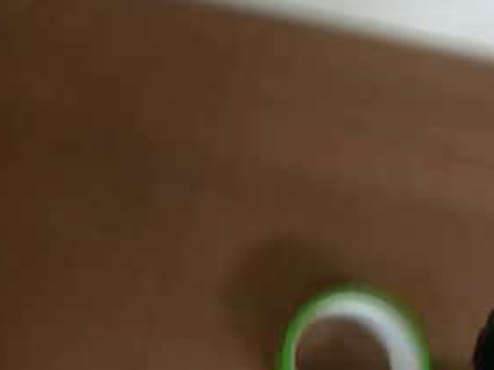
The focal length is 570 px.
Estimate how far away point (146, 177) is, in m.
0.464
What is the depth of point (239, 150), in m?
0.474
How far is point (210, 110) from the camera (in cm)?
49.2
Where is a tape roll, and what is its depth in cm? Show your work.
Pixel: (357, 303)
Edge pixels: (278, 366), (428, 366)
Apparent size = 428 − 278 = 150 px
Actual size ≈ 9.2 cm
Distance = focal length × actual size ÷ apparent size = 570 × 9.2 ÷ 150 = 35.0 cm
